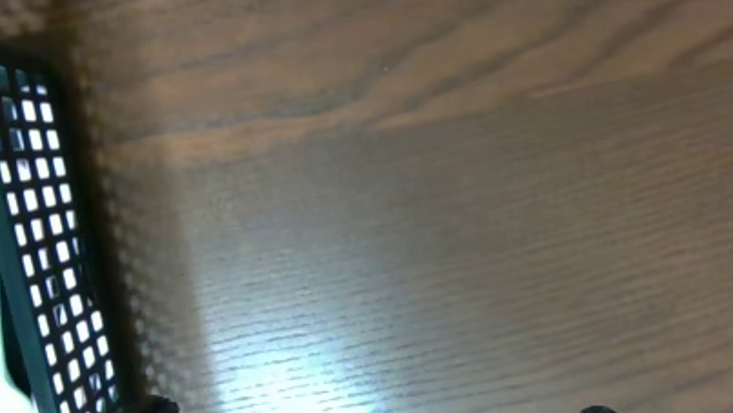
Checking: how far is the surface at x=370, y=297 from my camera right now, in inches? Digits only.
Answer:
11.6
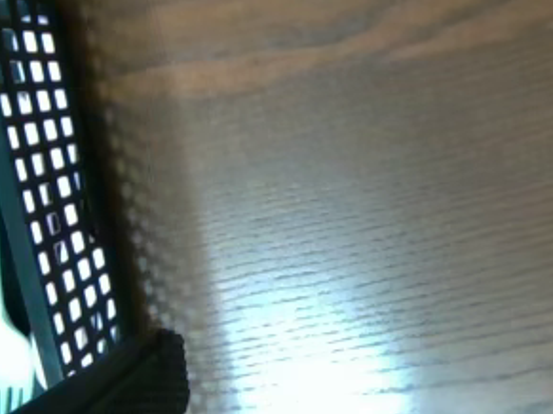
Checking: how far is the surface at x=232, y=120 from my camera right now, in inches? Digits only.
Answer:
11.8
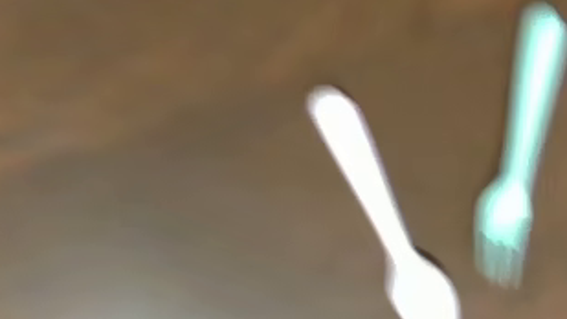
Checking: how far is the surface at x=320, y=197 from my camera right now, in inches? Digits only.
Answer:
13.6
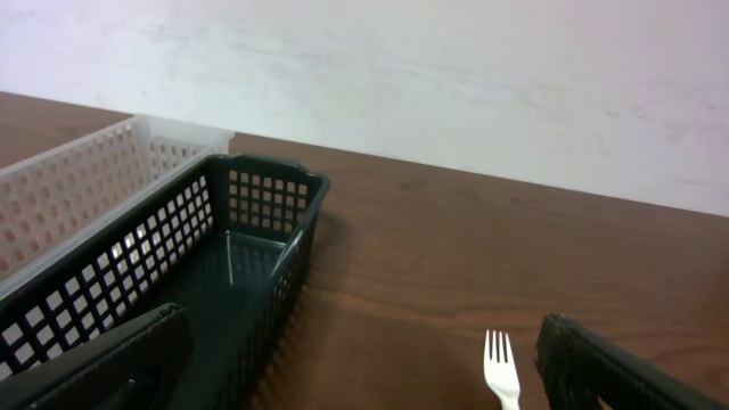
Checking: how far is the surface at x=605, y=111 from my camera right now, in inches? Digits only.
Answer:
20.9
